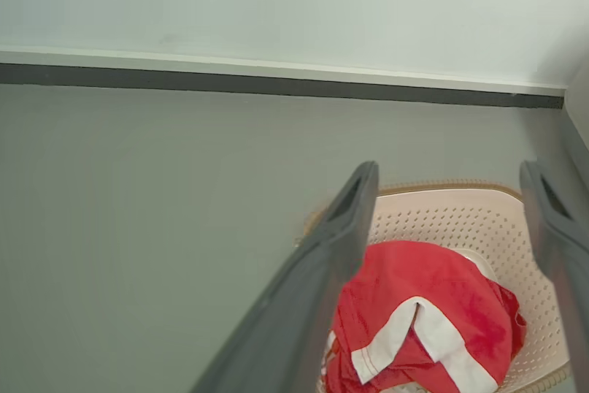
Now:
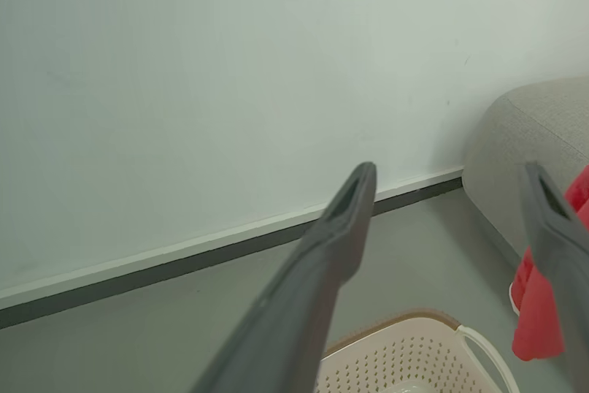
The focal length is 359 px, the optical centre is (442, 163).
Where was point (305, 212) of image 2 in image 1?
[407, 76]
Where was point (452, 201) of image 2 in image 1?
[544, 118]
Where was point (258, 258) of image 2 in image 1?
[354, 106]
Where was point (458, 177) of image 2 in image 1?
[560, 95]
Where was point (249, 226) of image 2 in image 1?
[356, 72]
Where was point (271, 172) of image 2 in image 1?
[392, 21]
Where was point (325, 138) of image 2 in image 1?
[451, 3]
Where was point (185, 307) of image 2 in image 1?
[286, 123]
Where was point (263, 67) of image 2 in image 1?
out of view
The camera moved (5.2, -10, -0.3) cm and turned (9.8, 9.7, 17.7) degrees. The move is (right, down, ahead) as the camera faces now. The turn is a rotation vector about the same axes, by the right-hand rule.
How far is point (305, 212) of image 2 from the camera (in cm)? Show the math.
Same point in image 1: (407, 76)
Lens distortion: small
With the camera's turn undone = (407, 76) rotated by (-9.8, -9.7, -17.7) degrees = (330, 160)
Parallax in y = 160 - 212 = -52 px
Pixels from centre = 160 - 163 = -3 px
Depth = (focal length · move down - pixels from centre · move ahead) / parallax = (359 · (-10) - (-3) · (-0.3)) / (-52) = (-3590 - 0.9) / (-52) = -3590.9 / (-52) = 69.1 cm
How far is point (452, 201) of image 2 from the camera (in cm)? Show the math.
Same point in image 1: (544, 118)
Lens distortion: small
With the camera's turn undone = (544, 118) rotated by (-9.8, -9.7, -17.7) degrees = (472, 161)
Parallax in y = 161 - 201 = -40 px
Pixels from centre = 161 - 163 = -2 px
Depth = (focal length · move down - pixels from centre · move ahead) / parallax = (359 · (-10) - (-2) · (-0.3)) / (-40) = (-3590 - 0.6) / (-40) = -3590.6 / (-40) = 89.8 cm
